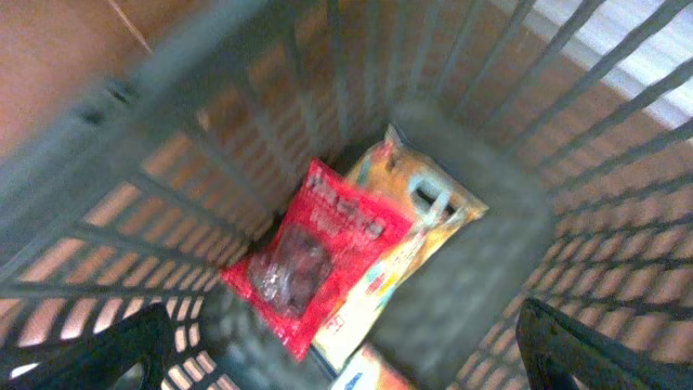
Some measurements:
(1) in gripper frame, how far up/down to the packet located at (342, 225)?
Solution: Move the gripper 9.4 cm down.
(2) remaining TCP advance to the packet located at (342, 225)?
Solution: 20.6 cm from the fingertips.
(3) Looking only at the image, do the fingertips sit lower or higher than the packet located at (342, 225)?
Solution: In the image, the fingertips appear lower than the packet located at (342, 225).
